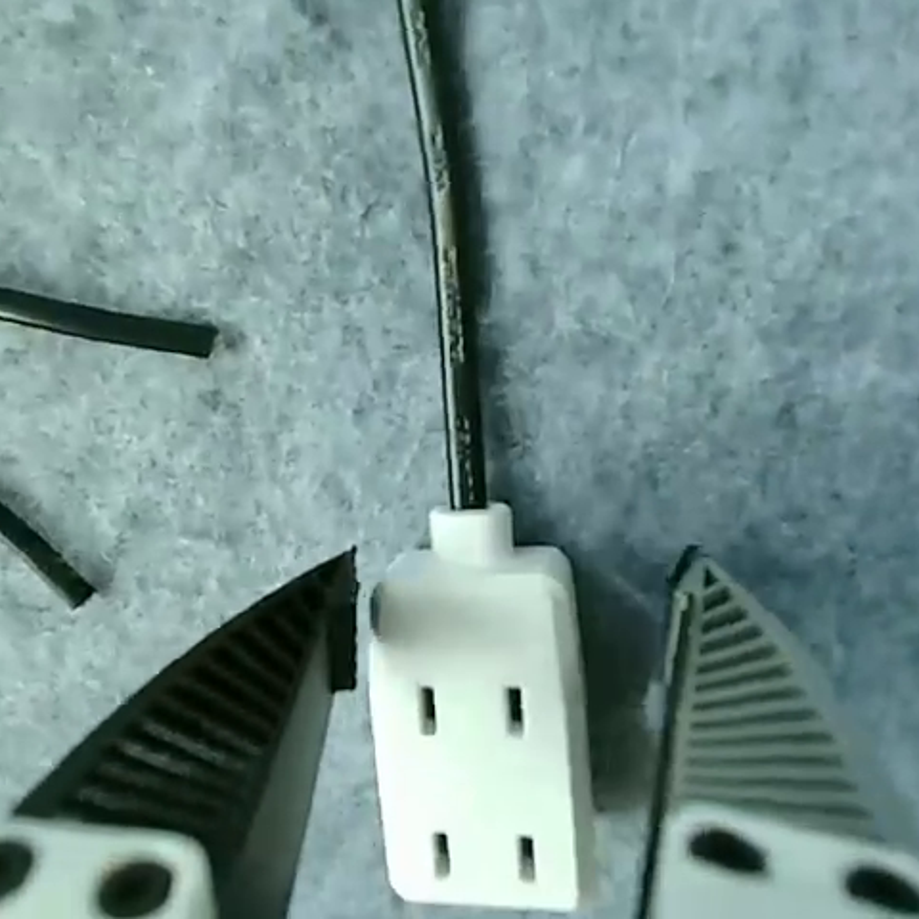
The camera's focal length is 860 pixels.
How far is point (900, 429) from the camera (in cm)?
11.7
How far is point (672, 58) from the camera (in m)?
0.11
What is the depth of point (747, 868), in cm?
7.5
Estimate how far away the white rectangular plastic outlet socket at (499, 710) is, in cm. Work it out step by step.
True span ~ 3.0 cm
Opposite edges: (373, 720), (585, 704)
Span in the image = sqrt((585 - 373)**2 + (720 - 704)**2) = 213 px
Distance from the camera = focal length * true span / span in the image = 860 * 3.0 / 213 = 12.1 cm
